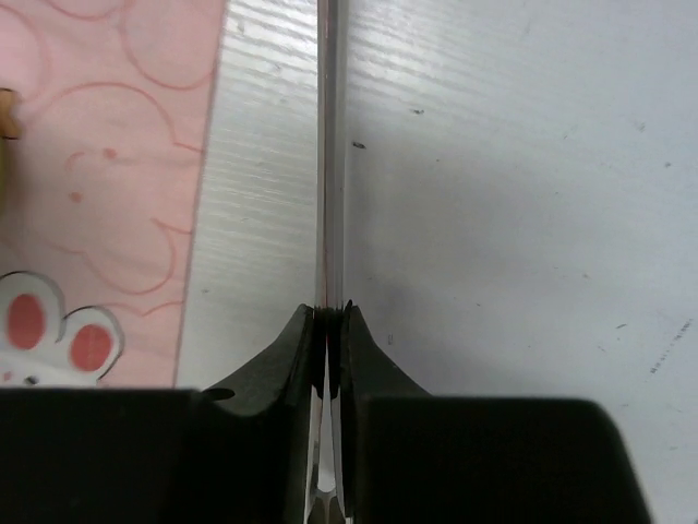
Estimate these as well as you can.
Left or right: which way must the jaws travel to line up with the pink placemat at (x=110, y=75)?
left
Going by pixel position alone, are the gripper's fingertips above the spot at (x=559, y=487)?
yes
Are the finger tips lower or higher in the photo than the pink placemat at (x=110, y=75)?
lower
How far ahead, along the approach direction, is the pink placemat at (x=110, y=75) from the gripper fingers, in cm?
5.3
